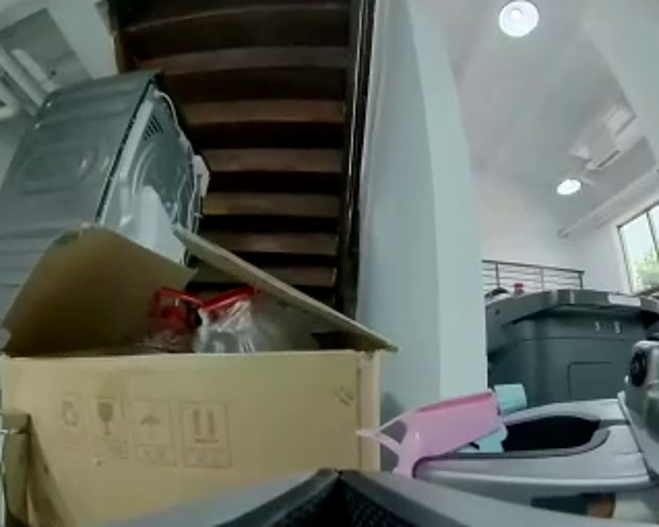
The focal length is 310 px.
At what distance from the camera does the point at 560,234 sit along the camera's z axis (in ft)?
21.901

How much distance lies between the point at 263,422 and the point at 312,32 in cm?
171.0

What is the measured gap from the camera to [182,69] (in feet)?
4.724

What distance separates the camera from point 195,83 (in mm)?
1505

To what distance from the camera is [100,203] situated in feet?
2.279

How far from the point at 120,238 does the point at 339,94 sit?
145.9 centimetres

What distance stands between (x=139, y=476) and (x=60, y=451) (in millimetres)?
122

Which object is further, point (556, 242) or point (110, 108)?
point (556, 242)

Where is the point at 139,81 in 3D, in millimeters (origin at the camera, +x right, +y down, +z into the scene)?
(-577, -584, 845)

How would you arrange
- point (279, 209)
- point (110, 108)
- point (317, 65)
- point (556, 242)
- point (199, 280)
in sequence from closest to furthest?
1. point (110, 108)
2. point (317, 65)
3. point (279, 209)
4. point (199, 280)
5. point (556, 242)

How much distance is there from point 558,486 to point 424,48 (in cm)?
106.5

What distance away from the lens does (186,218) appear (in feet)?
3.694

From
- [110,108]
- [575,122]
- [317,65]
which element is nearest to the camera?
[110,108]

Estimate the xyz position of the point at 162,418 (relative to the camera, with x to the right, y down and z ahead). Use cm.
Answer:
(-17.0, 15.0, 26.5)

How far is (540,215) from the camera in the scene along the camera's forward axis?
6.750m

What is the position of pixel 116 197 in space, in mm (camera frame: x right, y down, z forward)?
(-559, -193, 746)

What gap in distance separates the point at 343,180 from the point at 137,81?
1.121 m

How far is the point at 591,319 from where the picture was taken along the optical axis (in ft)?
2.044

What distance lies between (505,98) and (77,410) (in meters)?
6.011

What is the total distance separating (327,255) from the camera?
6.643 feet

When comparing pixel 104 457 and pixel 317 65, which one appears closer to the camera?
pixel 104 457

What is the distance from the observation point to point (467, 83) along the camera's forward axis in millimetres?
4448

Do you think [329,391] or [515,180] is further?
[515,180]
